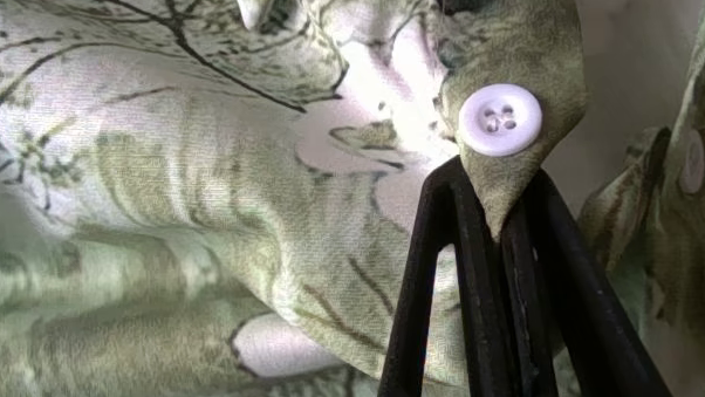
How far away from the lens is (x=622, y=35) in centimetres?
18.1

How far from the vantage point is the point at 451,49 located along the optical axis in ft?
0.445

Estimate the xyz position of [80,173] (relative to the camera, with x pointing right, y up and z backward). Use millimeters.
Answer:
(-55, 5, -157)

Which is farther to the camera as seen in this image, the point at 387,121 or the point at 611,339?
the point at 387,121

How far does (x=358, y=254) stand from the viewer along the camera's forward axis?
143mm

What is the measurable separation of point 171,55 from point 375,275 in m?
0.072

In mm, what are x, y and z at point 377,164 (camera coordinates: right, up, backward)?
(5, 7, -151)

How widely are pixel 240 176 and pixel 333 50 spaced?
3.6 cm

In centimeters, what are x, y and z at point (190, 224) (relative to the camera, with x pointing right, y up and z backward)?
(-3.2, -0.5, -15.5)

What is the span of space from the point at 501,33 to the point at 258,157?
5.3 centimetres

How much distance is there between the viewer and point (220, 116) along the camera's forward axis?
0.513 feet

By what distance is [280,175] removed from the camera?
150mm

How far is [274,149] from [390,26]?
0.112 feet

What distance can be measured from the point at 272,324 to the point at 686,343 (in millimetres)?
83

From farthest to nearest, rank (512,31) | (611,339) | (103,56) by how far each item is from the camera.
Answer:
(103,56) > (512,31) > (611,339)

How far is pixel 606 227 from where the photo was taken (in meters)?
0.138

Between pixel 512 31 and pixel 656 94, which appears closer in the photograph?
pixel 512 31

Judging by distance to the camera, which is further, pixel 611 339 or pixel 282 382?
pixel 282 382

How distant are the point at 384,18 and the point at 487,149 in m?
0.048

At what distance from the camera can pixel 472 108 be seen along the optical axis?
123 mm

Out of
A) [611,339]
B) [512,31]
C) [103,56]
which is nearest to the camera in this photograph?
[611,339]

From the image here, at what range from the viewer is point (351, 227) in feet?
0.475

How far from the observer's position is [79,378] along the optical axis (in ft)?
0.515
